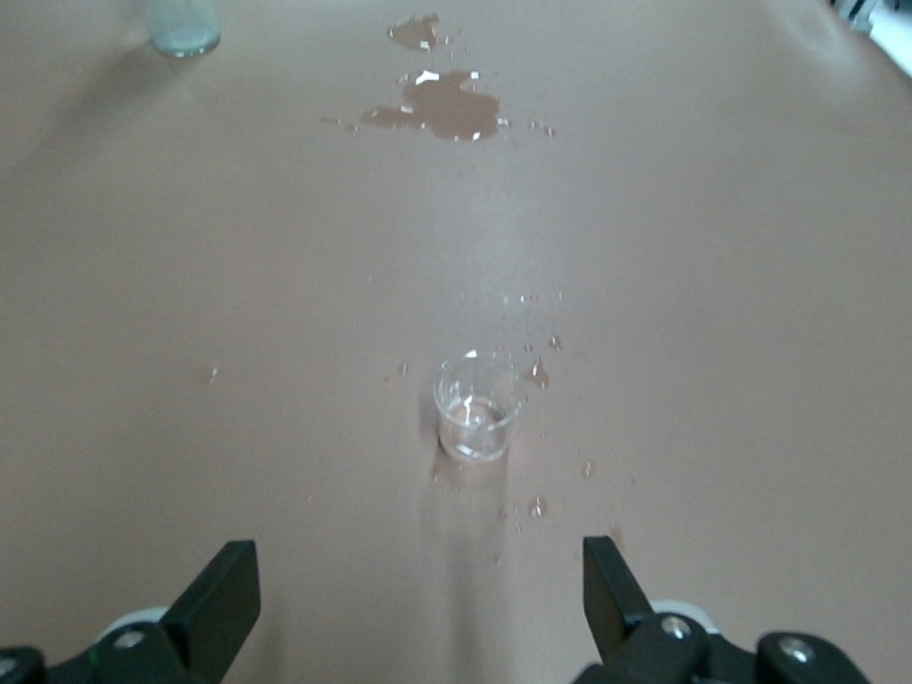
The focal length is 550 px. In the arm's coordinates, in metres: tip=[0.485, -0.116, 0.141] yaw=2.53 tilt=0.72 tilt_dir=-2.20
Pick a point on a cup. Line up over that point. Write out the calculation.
Cup: pixel (479, 398)
Where the gripper would land: (433, 622)
Error right in the image ≈ 0.030 m
Error up in the image ≈ 0.136 m
Image right, in the arm's axes = (cos(yaw), sin(yaw)) = (cos(2.53), sin(2.53)) = (-0.819, 0.574)
Image up, in the arm's axes = (-sin(yaw), cos(yaw)) = (-0.574, -0.819)
Move = error right × image right + error up × image up = 0.030 × (-0.819, 0.574) + 0.136 × (-0.574, -0.819) = (-0.103, -0.094) m
New position = tip + move = (0.485, -0.116) + (-0.103, -0.094) = (0.382, -0.210) m
Length of the move = √((-0.103)² + (-0.094)²) = 0.139 m
Lined up already (within 0.02 m)? 0.139 ≥ 0.02, so no
